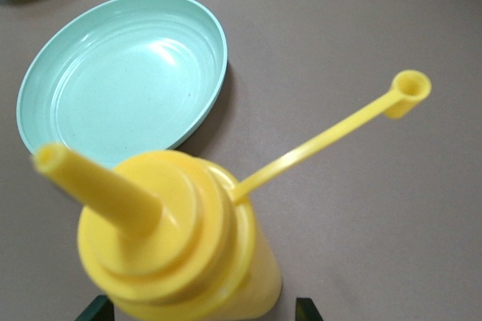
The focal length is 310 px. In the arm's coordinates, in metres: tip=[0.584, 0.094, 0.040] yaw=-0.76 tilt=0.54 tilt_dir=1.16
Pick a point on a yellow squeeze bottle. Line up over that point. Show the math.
Yellow squeeze bottle: at (175, 248)
Going straight down, the gripper lands at: (207, 304)
Offset right in the picture ≈ 0.021 m, after correcting for the viewing angle (in raw pixels, the point is left of the landing spot)
Offset up in the picture ≈ 0.007 m
Picture right, in the arm's axes = (cos(yaw), sin(yaw)) = (cos(-0.76), sin(-0.76)) = (0.725, -0.689)
Picture up, in the arm's axes = (-sin(yaw), cos(yaw)) = (0.689, 0.725)
Move = offset right × picture right + offset up × picture up = 0.021 × (0.725, -0.689) + 0.007 × (0.689, 0.725) = (0.020, -0.009) m
New position = tip + move = (0.584, 0.094) + (0.020, -0.009) = (0.604, 0.085) m
Distance to move = √(0.020² + (-0.009)²) = 0.022 m
Lined up already (within 0.02 m)? 0.022 ≥ 0.02, so no
